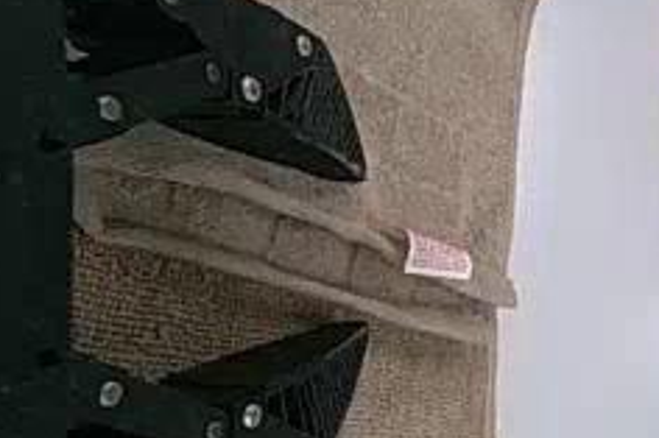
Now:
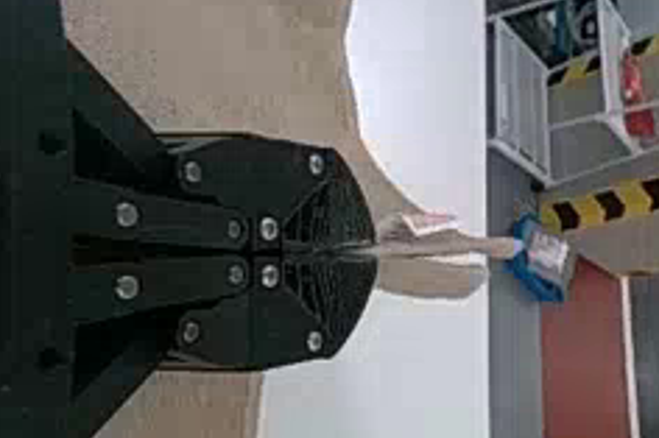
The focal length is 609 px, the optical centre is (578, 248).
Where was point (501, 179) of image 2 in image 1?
hidden
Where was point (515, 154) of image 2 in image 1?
hidden
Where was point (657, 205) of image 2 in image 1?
out of view
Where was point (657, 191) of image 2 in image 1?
out of view
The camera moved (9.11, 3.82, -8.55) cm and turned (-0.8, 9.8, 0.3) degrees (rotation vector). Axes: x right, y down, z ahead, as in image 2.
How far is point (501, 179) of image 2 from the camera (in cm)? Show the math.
In image 1: hidden, so can't triangulate
Depth ≈ 219.9 cm
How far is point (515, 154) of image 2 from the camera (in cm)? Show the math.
In image 1: hidden, so can't triangulate
Depth ≈ 217.9 cm
